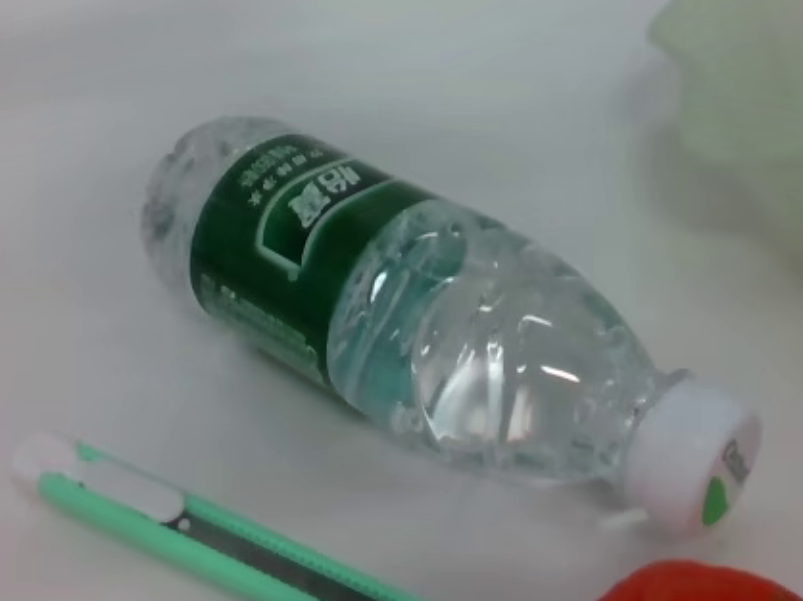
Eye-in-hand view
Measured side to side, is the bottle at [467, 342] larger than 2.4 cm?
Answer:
Yes
